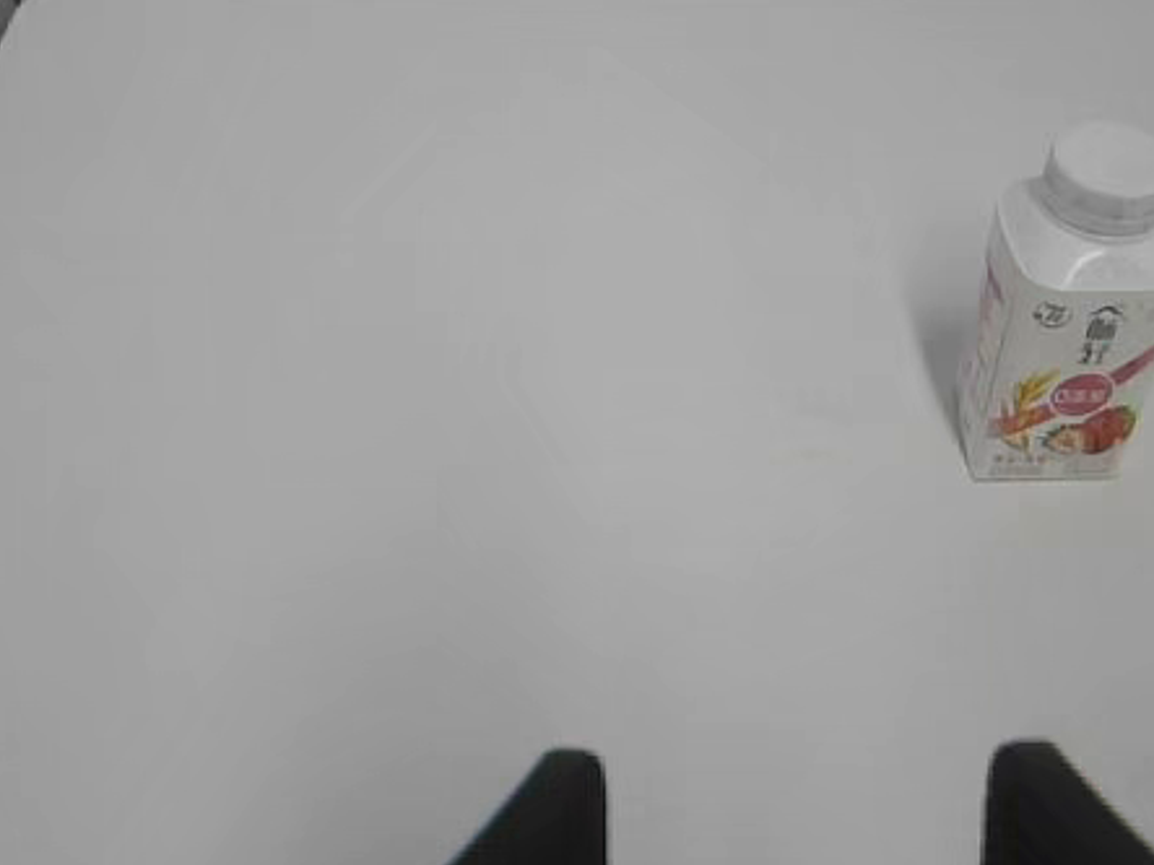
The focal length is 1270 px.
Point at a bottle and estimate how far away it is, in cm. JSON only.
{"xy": [1079, 351], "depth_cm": 40.9}
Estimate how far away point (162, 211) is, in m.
0.537
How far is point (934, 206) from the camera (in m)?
0.557
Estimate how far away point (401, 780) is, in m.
0.376
